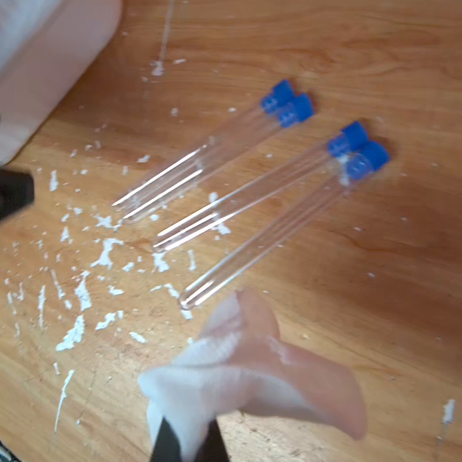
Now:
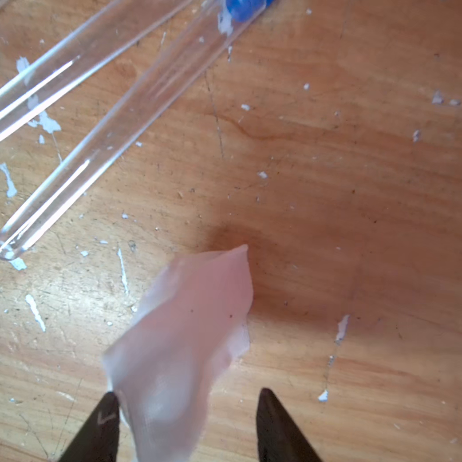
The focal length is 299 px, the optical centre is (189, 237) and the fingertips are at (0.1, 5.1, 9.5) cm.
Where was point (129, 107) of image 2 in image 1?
[277, 223]
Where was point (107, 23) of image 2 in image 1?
[268, 177]
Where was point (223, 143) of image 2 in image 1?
[340, 250]
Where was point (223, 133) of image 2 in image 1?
[341, 244]
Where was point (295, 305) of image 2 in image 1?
[401, 382]
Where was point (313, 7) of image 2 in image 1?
[406, 172]
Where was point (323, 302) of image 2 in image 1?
[428, 383]
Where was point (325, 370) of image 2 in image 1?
[434, 450]
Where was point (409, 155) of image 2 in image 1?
out of view
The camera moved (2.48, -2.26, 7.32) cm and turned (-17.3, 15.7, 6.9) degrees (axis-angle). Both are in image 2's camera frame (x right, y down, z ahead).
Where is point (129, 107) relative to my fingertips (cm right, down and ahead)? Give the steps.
Match in image 1: (277, 223)
Lens distortion: small
Without the rotation = (277, 223) rotated by (17.3, -15.7, -6.9) degrees = (187, 125)
Shift in x = 187 - 129 = 58 px
Pixels from centre = 187 - 189 = -2 px
Depth = (focal length * move right - pixels from centre * move ahead) / shift = (299 * 2.48 - (-2) * 7.32) / 58 = (741.52 - (-14.64)) / 58 = 756.16 / 58 = 13.0 cm
Right of the camera ≈ -2.6 cm
Down from the camera ≈ -5.3 cm
Offset = (right, down, depth) - fingertips = (-2.6, -5.3, 13.0) - (0.1, 5.1, 9.5) = (-2.7, -10.4, 3.5) cm
Between the fingers? no
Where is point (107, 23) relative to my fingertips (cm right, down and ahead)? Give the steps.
Match in image 1: (268, 177)
Lens distortion: small
Without the rotation = (268, 177) rotated by (17.3, -15.7, -6.9) degrees = (174, 72)
Shift in x = 174 - 107 = 67 px
Pixels from centre = 174 - 189 = -15 px
Depth = (focal length * move right - pixels from centre * move ahead) / shift = (299 * 2.48 - (-15) * 7.32) / 67 = (741.52 - (-109.8)) / 67 = 851.32 / 67 = 12.7 cm
Right of the camera ≈ -3.5 cm
Down from the camera ≈ -8.5 cm
Offset = (right, down, depth) - fingertips = (-3.5, -8.5, 12.7) - (0.1, 5.1, 9.5) = (-3.6, -13.6, 3.2) cm
Between the fingers? no
